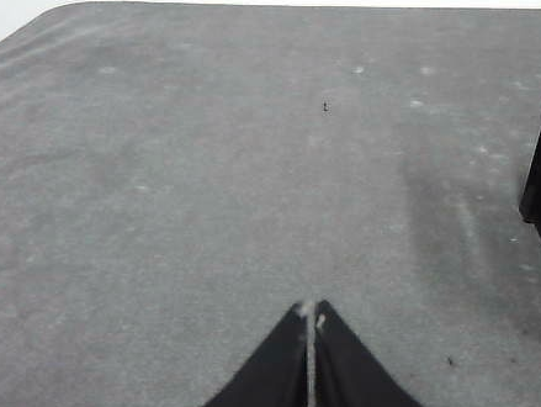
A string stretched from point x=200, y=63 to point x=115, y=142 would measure 0.161m.
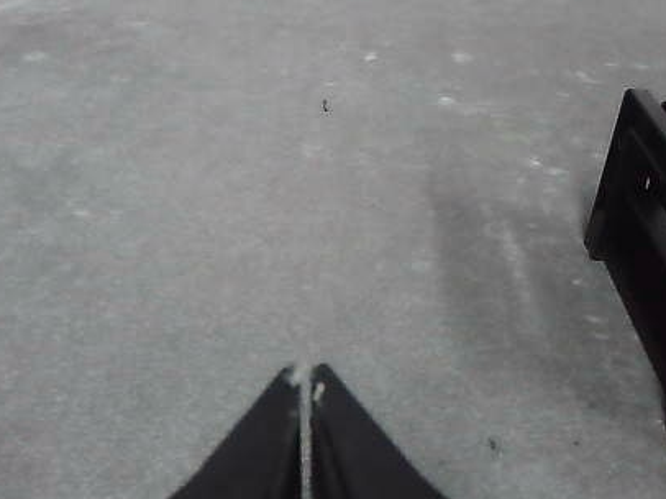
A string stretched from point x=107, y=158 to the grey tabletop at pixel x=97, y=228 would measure 0.068m.
